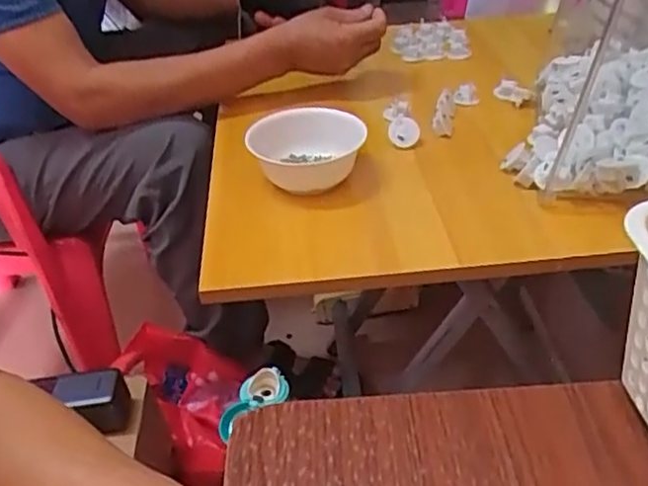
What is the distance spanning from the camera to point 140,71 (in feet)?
2.569

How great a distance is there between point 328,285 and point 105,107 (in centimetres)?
40.3

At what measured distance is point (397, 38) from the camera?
0.949 metres

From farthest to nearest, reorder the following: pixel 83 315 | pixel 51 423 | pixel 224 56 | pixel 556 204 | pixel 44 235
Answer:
pixel 83 315
pixel 44 235
pixel 224 56
pixel 556 204
pixel 51 423

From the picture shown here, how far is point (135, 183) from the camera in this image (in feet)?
2.608

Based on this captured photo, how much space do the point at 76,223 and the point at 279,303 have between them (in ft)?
1.512

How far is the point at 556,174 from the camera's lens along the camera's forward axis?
1.948ft

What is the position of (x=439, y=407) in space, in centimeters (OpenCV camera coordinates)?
(6.7, 9.6, 38.7)

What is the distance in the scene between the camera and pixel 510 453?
358 mm

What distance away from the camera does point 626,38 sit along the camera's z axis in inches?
31.40

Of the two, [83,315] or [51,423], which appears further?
[83,315]

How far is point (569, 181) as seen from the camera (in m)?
0.598

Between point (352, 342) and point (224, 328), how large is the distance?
0.242 m

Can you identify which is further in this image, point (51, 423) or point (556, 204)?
point (556, 204)

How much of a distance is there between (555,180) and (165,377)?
659 mm

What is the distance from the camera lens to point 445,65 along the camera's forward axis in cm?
93.1

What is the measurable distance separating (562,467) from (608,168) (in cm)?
32.7

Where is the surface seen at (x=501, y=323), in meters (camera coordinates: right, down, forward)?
(0.218, 0.099, 0.819)

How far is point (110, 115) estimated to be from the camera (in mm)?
776

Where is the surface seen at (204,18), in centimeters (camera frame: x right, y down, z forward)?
(-20.1, -37.9, 111.1)

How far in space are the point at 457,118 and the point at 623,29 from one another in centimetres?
22.2

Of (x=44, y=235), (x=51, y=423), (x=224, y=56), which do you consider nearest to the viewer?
(x=51, y=423)

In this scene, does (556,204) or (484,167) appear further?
(484,167)
